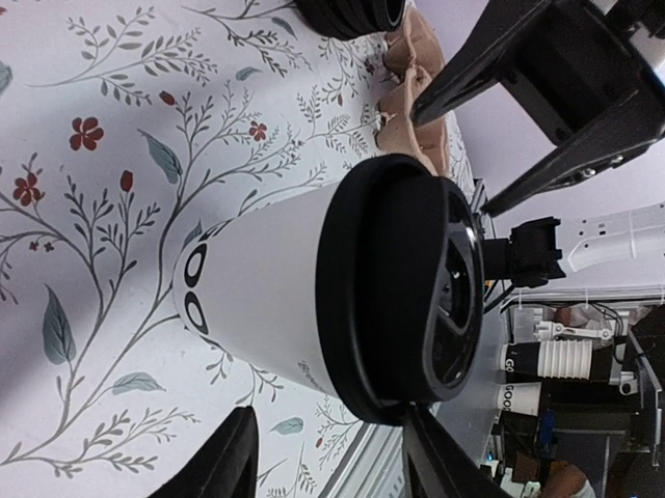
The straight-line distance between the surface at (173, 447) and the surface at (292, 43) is 27 centimetres.
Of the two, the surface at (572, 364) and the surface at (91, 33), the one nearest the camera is the surface at (91, 33).
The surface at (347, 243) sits 8 centimetres from the camera.
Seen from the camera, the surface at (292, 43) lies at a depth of 23 centimetres.
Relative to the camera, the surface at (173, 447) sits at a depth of 14 centimetres.
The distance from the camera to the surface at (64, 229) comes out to 12 centimetres.
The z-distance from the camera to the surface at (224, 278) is 12 centimetres.
